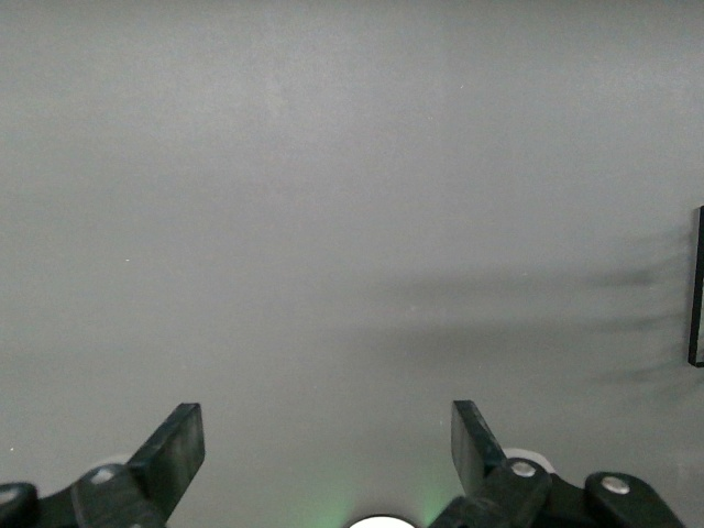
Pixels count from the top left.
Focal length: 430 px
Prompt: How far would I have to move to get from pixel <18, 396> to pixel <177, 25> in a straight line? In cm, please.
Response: Just about 58.4cm.

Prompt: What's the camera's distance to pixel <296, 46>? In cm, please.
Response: Around 52.2cm.

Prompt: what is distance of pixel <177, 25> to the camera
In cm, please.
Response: Estimated at 52.0cm.

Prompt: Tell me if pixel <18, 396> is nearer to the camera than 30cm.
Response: no

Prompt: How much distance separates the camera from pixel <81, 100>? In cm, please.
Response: Approximately 54.3cm.

